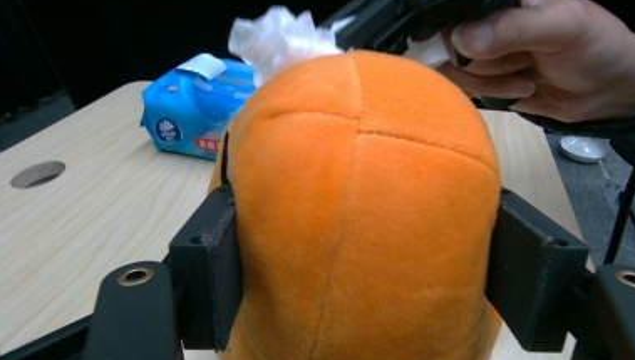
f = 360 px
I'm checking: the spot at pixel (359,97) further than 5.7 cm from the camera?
yes

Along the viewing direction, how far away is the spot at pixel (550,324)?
6.9 cm, roughly.

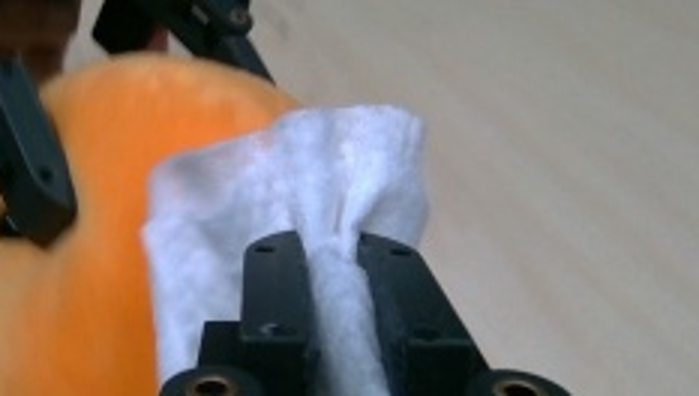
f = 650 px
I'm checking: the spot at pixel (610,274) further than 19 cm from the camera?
yes

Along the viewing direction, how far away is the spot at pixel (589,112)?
36.4 cm, roughly.

